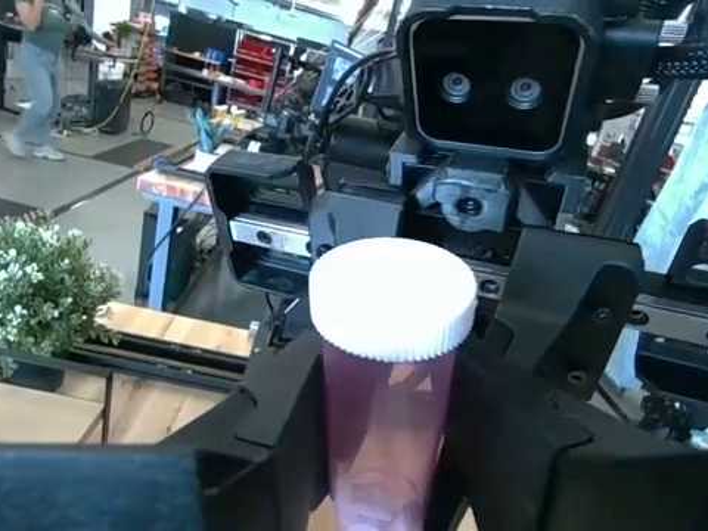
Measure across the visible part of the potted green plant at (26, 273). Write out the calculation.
Physical size ≈ 13.5 cm
Edges: (13, 348), (36, 223)
Apparent size = √((36 - 13)² + (348 - 223)²) = 127 px
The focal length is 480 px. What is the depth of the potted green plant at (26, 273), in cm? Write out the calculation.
Depth = focal length × physical size / apparent size = 480 × 13.5 / 127 = 51.0 cm
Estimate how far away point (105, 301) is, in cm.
55.9
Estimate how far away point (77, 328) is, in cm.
52.9
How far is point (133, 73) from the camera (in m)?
4.648
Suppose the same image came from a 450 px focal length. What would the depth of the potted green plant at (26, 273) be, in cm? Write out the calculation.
Depth = focal length × physical size / apparent size = 450 × 13.5 / 127 = 47.8 cm
